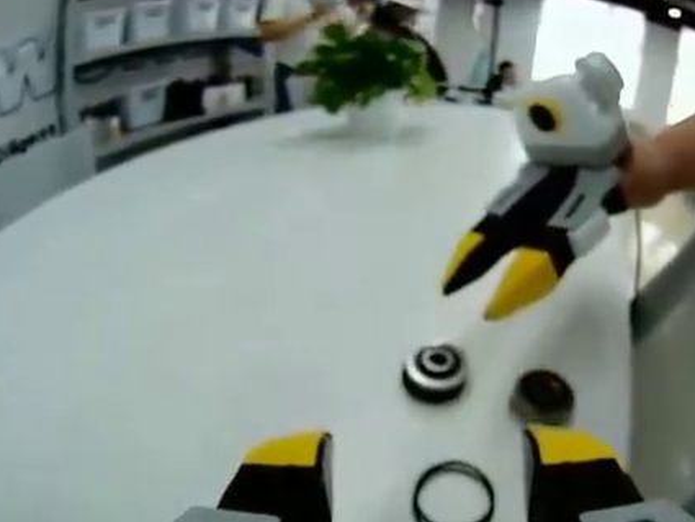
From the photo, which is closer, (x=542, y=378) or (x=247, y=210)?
(x=542, y=378)

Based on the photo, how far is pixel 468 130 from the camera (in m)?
0.97

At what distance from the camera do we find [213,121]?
2.35 metres

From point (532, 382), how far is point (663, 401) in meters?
0.14

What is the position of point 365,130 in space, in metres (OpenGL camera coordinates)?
(0.036, 0.332, -0.841)

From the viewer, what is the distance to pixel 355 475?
0.17 meters

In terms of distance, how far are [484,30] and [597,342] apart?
492.4 cm

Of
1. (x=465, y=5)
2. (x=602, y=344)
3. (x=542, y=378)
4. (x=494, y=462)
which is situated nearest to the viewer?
(x=494, y=462)

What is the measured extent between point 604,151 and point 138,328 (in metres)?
0.40

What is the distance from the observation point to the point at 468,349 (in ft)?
0.80

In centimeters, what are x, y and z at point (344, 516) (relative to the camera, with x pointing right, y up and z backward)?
(-0.9, -13.3, -14.8)

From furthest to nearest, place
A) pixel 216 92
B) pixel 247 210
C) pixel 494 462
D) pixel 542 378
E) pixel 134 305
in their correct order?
pixel 216 92, pixel 247 210, pixel 134 305, pixel 542 378, pixel 494 462

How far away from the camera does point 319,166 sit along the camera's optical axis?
2.124 ft

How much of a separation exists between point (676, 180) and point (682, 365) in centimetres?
15.9

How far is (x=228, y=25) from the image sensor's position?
6.002ft

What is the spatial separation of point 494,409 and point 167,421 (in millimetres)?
223

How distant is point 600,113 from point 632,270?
10.20 inches

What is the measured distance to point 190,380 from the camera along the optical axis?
0.23 m

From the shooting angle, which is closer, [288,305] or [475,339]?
[475,339]

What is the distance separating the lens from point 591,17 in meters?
2.95

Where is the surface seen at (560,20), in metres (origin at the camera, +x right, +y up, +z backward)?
(2.677, 3.394, -3.250)

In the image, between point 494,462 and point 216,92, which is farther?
point 216,92

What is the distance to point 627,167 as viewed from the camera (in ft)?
0.60
